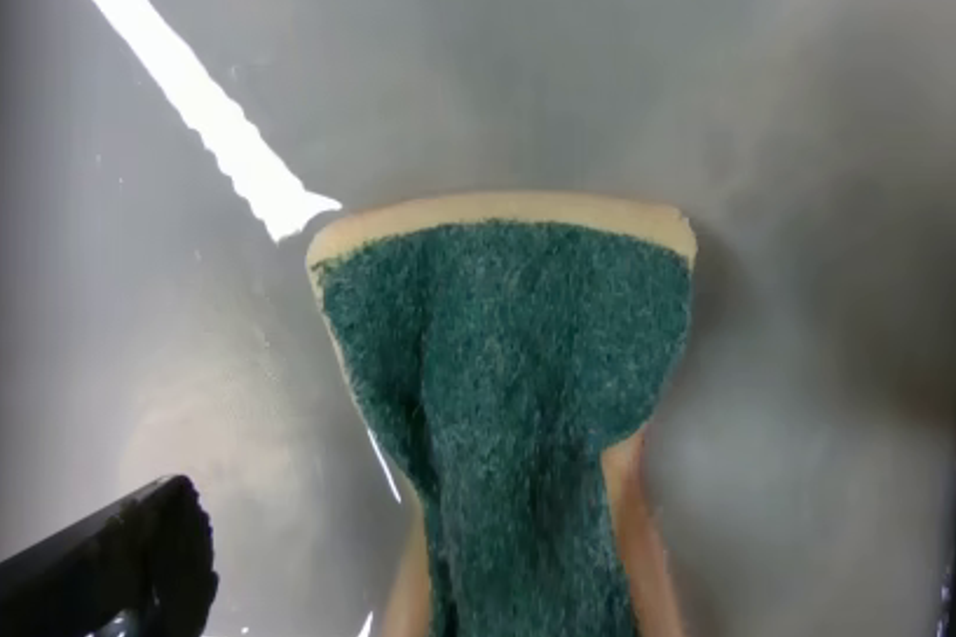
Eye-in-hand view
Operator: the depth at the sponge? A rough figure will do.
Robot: Somewhere near 4 inches.
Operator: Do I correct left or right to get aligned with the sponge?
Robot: Left.
